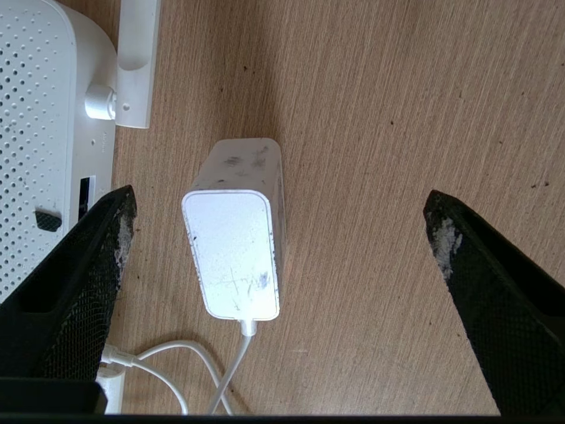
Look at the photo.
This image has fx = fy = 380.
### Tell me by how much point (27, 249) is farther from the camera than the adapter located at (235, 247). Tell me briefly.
Depth difference is 48 mm.

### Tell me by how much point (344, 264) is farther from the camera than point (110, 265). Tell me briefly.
Depth difference is 108 mm.

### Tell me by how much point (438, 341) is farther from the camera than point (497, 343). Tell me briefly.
Depth difference is 112 mm.

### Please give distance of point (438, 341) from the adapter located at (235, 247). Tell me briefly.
That's roughly 132 mm.

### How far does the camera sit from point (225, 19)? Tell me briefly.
Maybe 182 mm.

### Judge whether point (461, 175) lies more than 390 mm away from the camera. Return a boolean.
false

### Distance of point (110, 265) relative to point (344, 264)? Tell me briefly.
Roughly 131 mm in a straight line.

